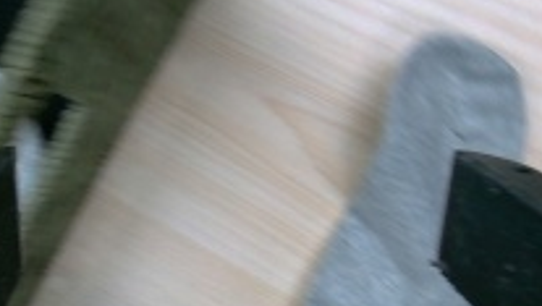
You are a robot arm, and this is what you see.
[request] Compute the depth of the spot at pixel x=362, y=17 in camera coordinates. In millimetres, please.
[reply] 249 mm
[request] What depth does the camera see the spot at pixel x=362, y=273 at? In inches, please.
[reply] 9.8 in
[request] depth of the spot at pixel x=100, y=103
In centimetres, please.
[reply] 19.2 cm
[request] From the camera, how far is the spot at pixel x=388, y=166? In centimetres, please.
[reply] 24.0 cm
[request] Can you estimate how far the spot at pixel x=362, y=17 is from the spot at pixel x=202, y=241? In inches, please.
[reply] 4.7 in
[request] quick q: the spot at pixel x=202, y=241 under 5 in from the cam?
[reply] no
